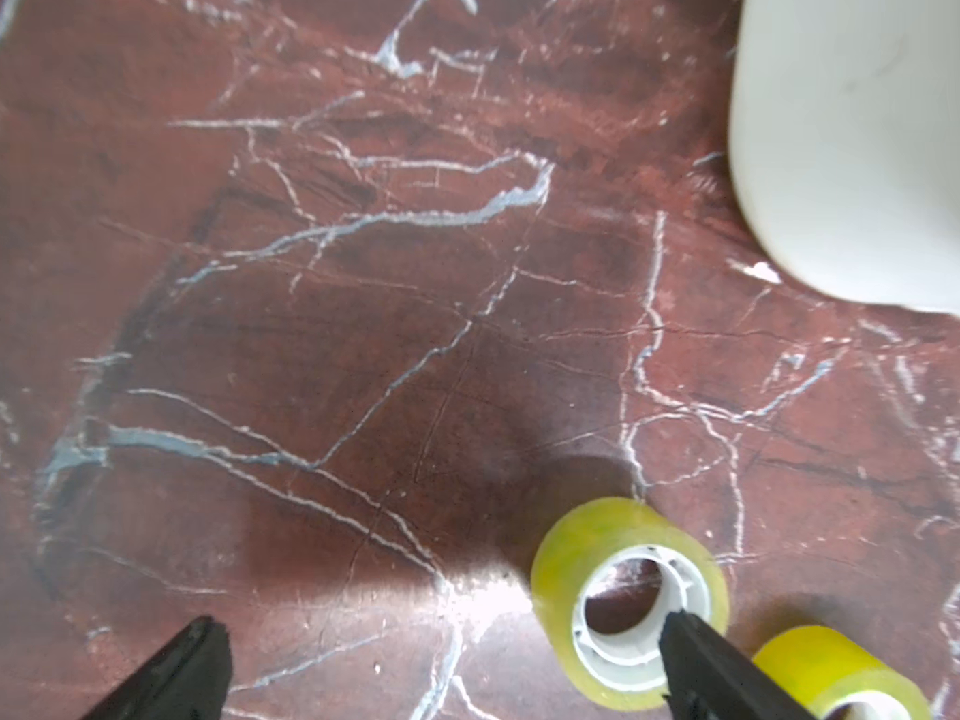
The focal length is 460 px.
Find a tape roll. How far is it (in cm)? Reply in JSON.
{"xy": [610, 534], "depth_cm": 11.4}
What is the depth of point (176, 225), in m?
0.105
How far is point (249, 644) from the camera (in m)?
0.118
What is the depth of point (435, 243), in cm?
11.2
